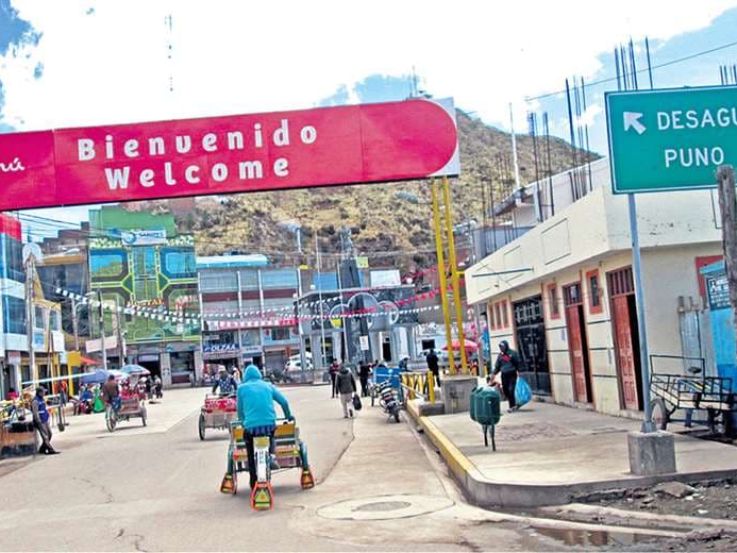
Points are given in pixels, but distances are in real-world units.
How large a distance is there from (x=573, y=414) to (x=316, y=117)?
9023mm

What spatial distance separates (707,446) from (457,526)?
4.94 m

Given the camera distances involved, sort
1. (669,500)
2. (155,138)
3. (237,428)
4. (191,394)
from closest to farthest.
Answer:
(669,500) → (237,428) → (155,138) → (191,394)

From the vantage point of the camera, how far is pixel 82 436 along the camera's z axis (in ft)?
88.8

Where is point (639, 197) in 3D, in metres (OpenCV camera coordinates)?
(4.72, -1.38, 15.81)

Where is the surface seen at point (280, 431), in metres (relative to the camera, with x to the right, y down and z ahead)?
(-1.18, 2.07, 12.11)

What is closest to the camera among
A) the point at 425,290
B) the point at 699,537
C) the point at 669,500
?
the point at 699,537

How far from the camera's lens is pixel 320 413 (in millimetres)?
29992

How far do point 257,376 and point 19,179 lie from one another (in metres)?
5.99

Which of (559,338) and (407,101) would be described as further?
(559,338)

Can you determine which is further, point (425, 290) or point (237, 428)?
point (425, 290)

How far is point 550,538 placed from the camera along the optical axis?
8329 mm

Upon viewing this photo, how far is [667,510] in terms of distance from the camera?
8969mm

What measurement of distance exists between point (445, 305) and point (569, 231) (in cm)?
353

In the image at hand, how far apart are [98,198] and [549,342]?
13140mm

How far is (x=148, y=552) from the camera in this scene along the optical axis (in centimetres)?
865

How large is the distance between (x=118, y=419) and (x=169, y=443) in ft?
23.5

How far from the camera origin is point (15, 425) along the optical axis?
71.4 ft

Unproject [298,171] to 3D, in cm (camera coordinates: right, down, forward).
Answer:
(-114, -170, 1475)

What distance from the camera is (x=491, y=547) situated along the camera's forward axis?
8053 mm

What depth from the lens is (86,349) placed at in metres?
76.9

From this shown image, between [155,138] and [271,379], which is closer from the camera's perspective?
[155,138]

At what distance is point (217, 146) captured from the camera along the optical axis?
14683 millimetres
